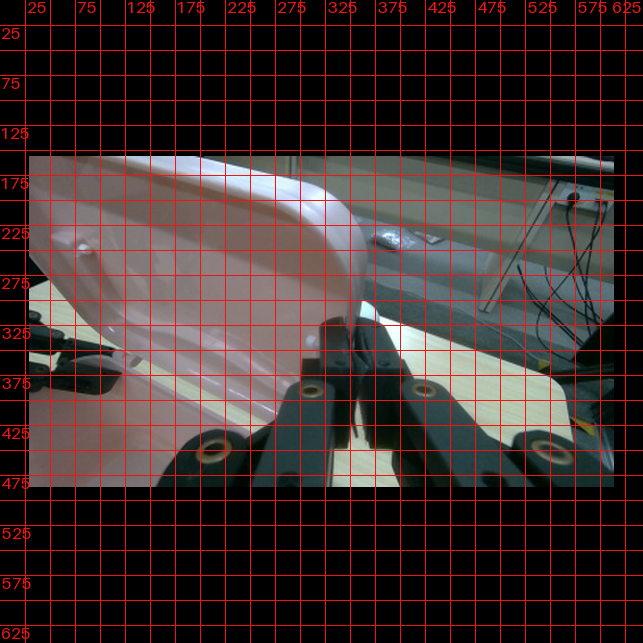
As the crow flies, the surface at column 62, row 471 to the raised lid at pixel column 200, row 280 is 207mm.
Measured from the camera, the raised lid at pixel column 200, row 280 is 193mm away.
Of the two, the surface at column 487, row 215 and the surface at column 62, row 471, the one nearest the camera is the surface at column 62, row 471.
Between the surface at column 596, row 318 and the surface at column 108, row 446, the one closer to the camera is the surface at column 108, row 446.
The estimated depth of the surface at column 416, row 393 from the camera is 69mm.
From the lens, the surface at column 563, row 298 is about 1634mm away.
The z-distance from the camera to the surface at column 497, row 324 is 1455mm.
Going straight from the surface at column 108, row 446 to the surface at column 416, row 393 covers 322mm.
